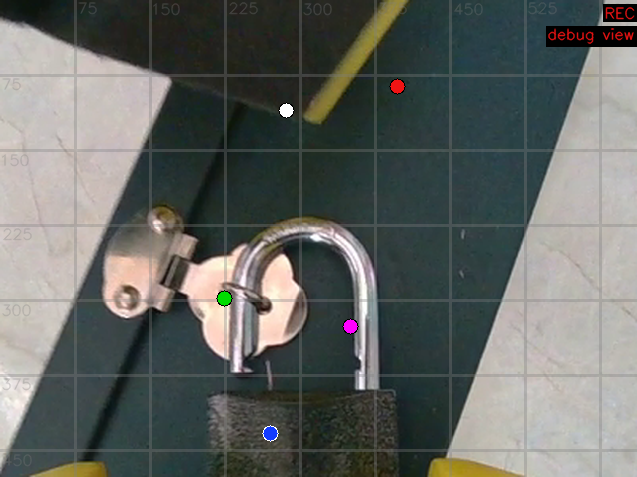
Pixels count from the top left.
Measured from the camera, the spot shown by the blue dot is 96 mm away.
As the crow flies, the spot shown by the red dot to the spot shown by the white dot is 47 mm.
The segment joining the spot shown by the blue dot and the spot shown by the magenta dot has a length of 29 mm.
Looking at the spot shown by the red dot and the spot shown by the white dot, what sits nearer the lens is the spot shown by the white dot.
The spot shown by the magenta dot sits 117 mm from the camera.
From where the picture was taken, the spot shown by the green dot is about 117 mm away.
